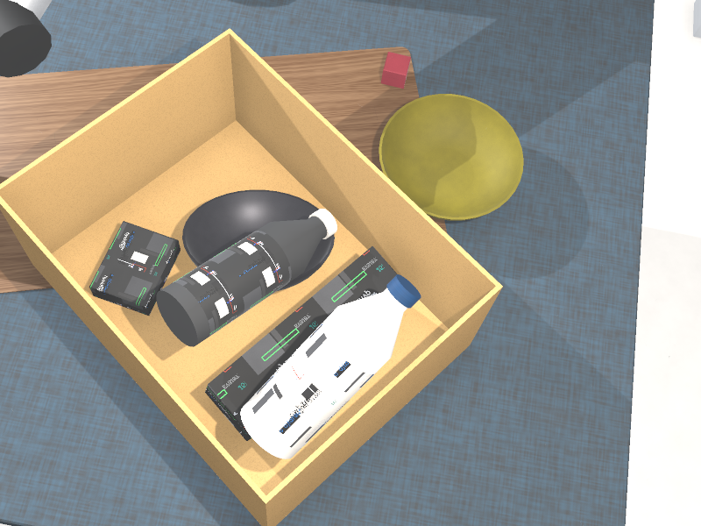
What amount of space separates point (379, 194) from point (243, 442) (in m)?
0.30

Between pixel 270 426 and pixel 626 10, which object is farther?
pixel 626 10

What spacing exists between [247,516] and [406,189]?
1.366ft

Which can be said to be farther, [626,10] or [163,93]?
[626,10]

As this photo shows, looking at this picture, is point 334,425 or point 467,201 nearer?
point 334,425

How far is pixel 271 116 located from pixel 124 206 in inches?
7.99

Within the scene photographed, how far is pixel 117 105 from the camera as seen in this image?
3.054ft

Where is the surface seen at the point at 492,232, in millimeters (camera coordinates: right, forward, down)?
(170, 1095, -36)

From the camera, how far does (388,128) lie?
3.587 feet

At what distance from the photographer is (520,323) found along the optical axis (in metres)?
1.05

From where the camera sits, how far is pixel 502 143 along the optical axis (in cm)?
111.4

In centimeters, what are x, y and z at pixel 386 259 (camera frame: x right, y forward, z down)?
(4.1, 104.5, -0.3)

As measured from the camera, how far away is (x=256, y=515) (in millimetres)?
911

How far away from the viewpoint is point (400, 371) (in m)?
1.01

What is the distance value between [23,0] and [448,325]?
1.853 feet

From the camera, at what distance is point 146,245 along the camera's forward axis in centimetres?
102.1

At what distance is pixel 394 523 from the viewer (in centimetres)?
94.7
